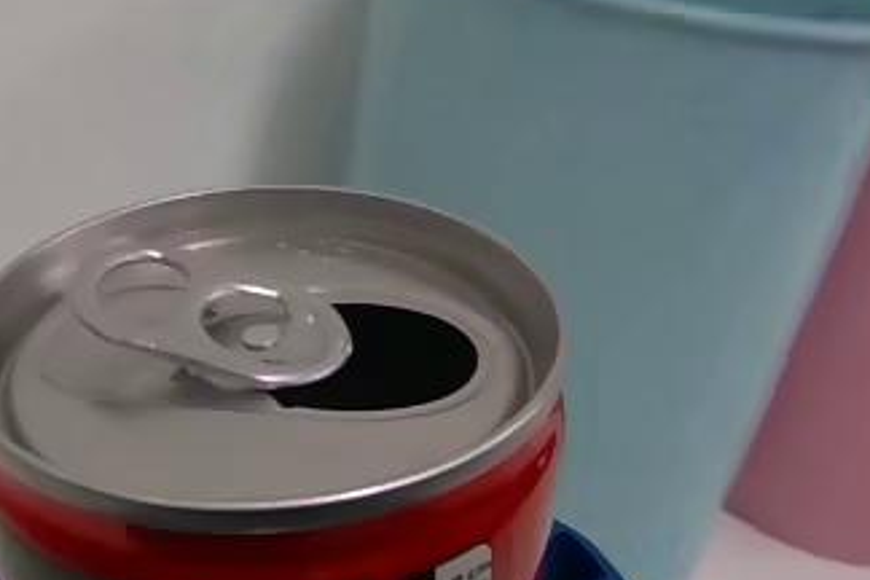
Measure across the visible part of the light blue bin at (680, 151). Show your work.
True size ≈ 14.4 cm
Edge pixels: (358, 108), (804, 307)
Size in the image = √((804 - 358)² + (307 - 108)²) = 488 px
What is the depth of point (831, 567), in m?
0.417
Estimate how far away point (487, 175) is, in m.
0.288
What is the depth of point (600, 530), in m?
0.324
